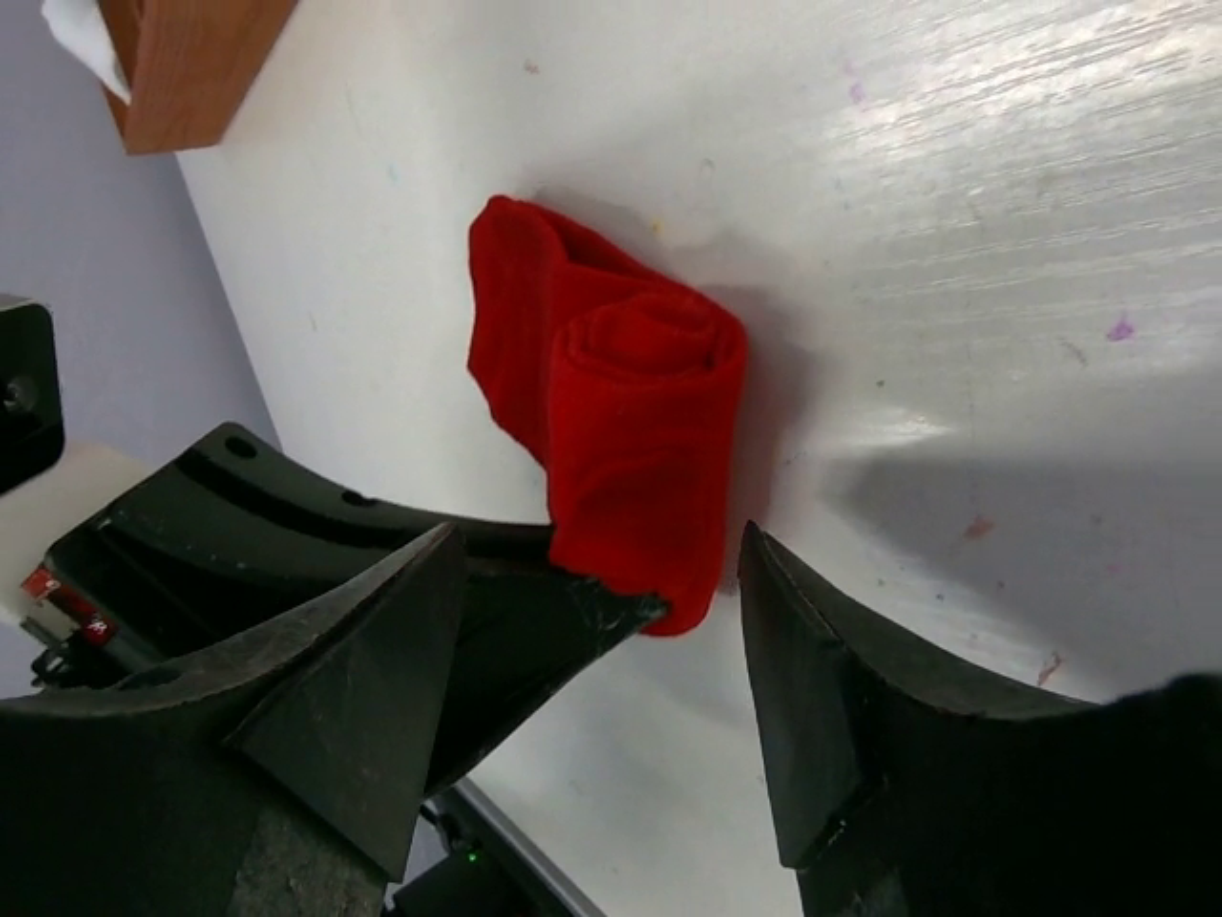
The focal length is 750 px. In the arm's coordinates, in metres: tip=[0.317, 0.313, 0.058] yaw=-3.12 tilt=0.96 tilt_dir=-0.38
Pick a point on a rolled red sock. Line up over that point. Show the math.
Rolled red sock: at (621, 409)
Spot straight below the gripper: (699, 501)
Error right in the picture ≈ -0.011 m
Error up in the picture ≈ 0.022 m
Picture right, in the arm's axes = (cos(yaw), sin(yaw)) = (cos(-3.12), sin(-3.12)) = (-1.000, -0.022)
Picture up, in the arm's axes = (-sin(yaw), cos(yaw)) = (0.022, -1.000)
Move = error right × picture right + error up × picture up = -0.011 × (-1.000, -0.022) + 0.022 × (0.022, -1.000) = (0.011, -0.022) m
Target = tip + move = (0.317, 0.313) + (0.011, -0.022) = (0.328, 0.291) m
Length of the move = √(0.011² + (-0.022)²) = 0.025 m
Lined up to begin with (within 0.02 m)? 0.025 ≥ 0.02, so no
